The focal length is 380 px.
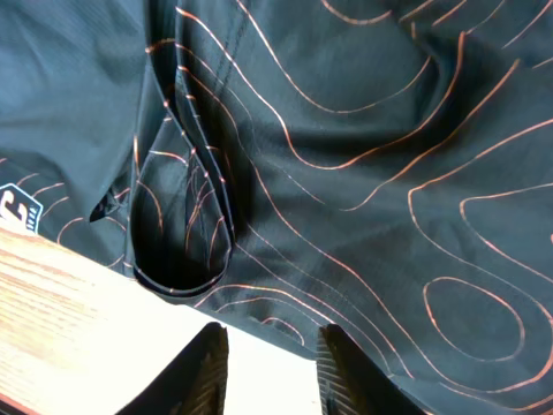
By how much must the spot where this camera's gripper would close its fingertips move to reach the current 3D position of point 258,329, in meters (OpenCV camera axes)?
(-0.008, 0.028, 0.098)

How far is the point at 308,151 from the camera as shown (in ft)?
0.469

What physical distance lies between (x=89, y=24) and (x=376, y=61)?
11.1cm

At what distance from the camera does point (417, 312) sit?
0.513ft

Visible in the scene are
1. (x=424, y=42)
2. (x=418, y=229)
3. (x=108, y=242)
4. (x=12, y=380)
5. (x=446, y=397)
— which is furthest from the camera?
(x=12, y=380)

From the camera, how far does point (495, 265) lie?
0.142 metres

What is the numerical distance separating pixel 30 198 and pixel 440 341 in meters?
0.218

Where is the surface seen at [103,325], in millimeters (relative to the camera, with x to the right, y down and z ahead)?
(-111, 76, 237)

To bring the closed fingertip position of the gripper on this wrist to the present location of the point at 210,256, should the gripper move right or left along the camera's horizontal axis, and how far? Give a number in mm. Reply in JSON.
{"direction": "left", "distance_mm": 28}

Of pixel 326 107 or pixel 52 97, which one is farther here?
pixel 52 97

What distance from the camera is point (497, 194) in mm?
130

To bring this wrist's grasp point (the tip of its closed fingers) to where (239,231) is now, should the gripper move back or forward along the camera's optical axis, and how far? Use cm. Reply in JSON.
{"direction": "forward", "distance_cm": 7.0}

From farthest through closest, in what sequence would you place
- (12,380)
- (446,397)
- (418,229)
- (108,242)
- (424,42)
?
(12,380)
(108,242)
(446,397)
(418,229)
(424,42)

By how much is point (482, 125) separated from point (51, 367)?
31.7 cm

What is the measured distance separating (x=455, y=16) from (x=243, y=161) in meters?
0.089

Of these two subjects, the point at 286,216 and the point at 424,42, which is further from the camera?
the point at 286,216

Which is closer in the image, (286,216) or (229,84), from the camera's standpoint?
(229,84)

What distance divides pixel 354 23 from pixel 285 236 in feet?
0.281

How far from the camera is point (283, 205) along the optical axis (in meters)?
0.157

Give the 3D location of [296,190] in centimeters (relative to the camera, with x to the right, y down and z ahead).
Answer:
(0.8, -0.7, 15.3)

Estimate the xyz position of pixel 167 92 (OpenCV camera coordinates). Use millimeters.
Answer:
(-41, -43, 140)

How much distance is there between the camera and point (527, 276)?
14.0 centimetres

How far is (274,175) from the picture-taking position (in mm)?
153

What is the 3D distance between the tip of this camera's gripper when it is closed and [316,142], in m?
0.076

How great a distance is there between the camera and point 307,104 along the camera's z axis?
13.1cm

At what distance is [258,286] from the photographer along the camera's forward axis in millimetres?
176

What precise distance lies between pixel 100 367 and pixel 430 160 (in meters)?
0.252
